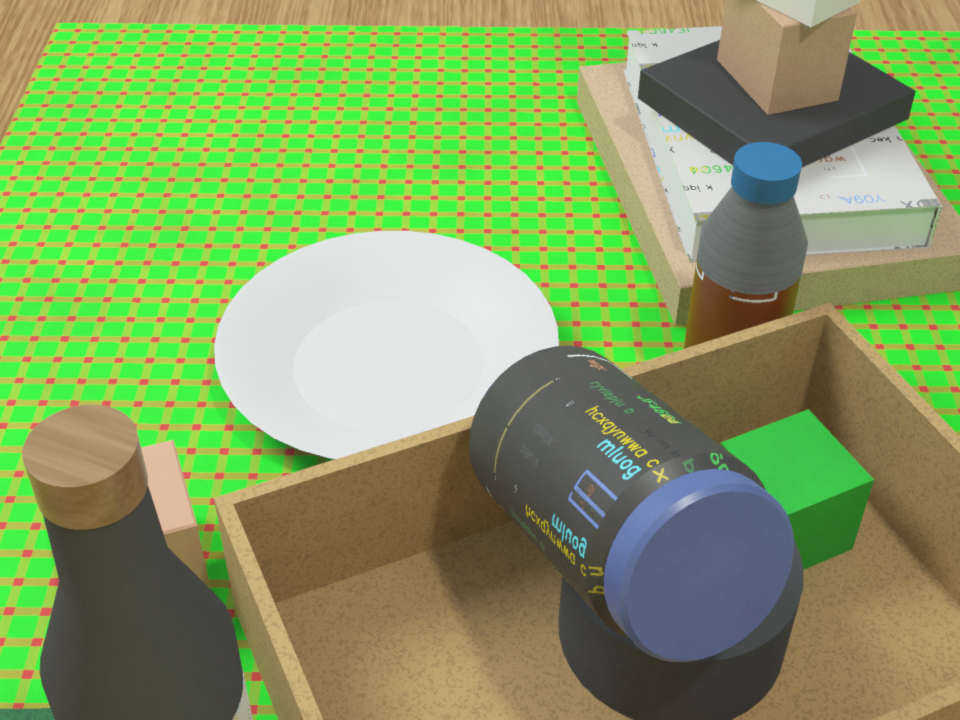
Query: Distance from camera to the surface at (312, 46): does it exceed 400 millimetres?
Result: yep
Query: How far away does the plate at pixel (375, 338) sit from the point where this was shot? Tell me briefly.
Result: Around 729 millimetres.
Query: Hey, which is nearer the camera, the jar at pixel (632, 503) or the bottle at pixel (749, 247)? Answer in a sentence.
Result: The jar is in front.
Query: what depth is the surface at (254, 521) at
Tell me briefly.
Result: 563 millimetres or so.
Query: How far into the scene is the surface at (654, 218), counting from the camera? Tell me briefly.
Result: Roughly 767 millimetres.
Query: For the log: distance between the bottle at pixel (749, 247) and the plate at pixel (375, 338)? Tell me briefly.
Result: Estimated: 213 millimetres.
